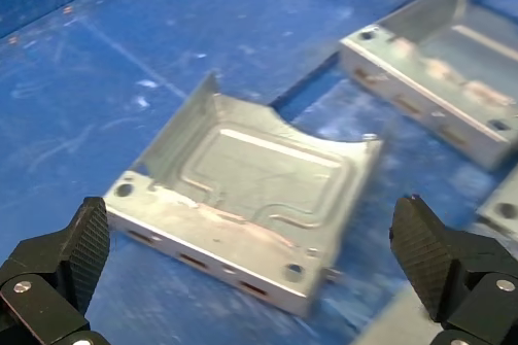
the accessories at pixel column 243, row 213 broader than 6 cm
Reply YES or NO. YES
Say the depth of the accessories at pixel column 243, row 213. About 22.4 cm.
